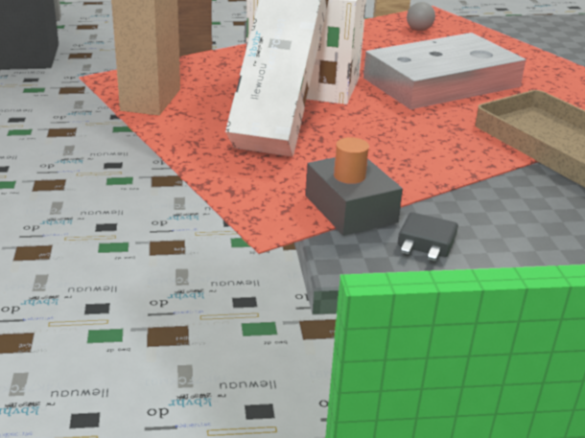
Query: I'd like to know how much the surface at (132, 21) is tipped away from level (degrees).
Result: 90 deg
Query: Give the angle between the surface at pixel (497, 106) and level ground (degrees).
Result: 89 deg
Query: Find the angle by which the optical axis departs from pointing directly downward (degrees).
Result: 57 deg
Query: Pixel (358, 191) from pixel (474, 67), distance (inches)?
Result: 12.8 inches
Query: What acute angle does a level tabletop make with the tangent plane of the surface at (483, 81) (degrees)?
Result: 90 deg
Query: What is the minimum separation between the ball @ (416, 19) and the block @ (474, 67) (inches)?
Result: 3.7 inches
